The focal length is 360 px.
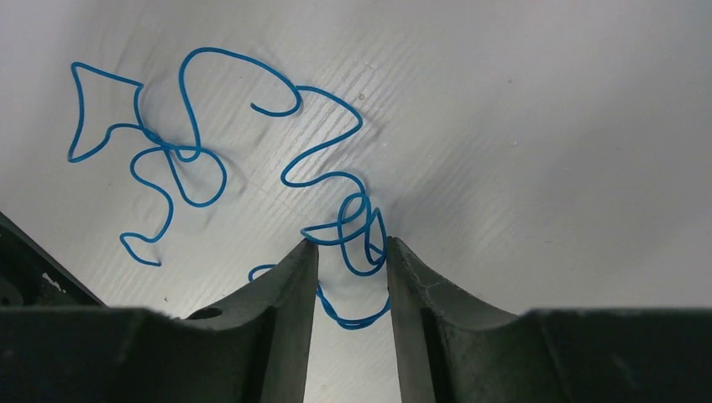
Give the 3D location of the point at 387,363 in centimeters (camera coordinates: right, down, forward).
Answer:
(1.6, 7.9, 17.8)

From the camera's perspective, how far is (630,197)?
14.1cm

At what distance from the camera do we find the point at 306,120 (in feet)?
0.54

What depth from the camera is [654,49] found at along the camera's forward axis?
131 millimetres

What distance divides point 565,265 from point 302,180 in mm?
120

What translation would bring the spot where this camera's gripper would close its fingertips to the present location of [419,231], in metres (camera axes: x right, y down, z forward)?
(0.031, -0.004, 0.013)

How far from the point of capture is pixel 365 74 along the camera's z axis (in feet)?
0.51

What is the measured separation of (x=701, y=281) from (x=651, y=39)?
0.10 meters

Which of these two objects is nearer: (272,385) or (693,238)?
(272,385)

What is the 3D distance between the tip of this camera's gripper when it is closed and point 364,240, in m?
0.02

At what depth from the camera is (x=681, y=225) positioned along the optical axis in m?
0.14

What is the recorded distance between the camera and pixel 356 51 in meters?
0.15

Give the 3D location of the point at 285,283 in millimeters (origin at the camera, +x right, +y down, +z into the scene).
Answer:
(-18, 21, 95)

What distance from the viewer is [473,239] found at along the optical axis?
158 mm

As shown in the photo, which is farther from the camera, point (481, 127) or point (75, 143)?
point (75, 143)

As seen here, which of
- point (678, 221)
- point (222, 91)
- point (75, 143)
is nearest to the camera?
point (678, 221)

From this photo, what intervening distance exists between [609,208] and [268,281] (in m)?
0.14

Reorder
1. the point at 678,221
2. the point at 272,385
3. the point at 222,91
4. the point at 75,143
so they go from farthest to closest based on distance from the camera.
the point at 75,143 > the point at 222,91 > the point at 678,221 > the point at 272,385

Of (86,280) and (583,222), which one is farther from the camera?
(86,280)

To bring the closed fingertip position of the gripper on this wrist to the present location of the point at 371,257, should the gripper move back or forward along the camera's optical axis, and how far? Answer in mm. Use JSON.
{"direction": "forward", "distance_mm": 20}

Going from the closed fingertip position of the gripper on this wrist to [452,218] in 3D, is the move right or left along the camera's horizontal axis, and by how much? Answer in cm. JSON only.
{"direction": "right", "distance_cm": 4.4}

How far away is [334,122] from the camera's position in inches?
6.35

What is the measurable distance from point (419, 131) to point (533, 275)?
0.259 feet

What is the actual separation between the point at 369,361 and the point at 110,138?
0.580ft

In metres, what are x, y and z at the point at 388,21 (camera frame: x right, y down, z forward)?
(0.014, -0.075, 0.149)

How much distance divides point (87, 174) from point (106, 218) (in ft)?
0.09

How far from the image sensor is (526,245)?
0.503 feet
